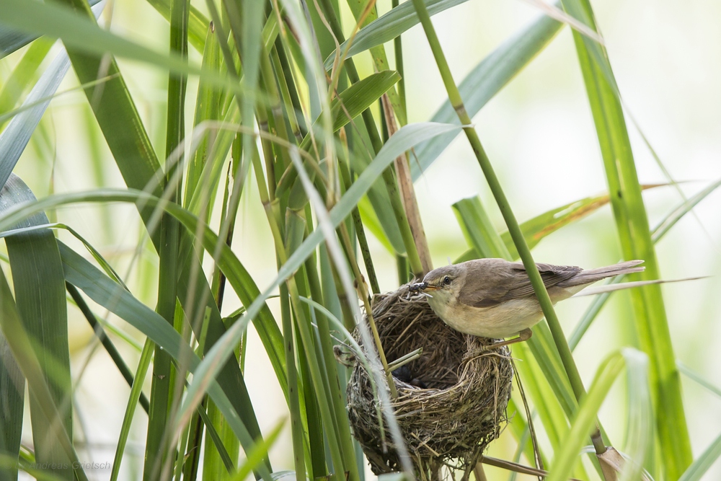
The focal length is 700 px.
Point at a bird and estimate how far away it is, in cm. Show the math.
Location: (503, 295)
Edge pixels: (430, 303), (642, 269)
Apparent span = sqrt((642 - 430)**2 + (303 - 269)**2) = 215 px
True span ~ 12.0 cm
Distance from the camera = focal length * true span / apparent span = 700 * 12.0 / 215 = 39.1 cm
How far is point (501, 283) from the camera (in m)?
0.409
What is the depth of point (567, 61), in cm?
53.2
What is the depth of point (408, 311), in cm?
43.2
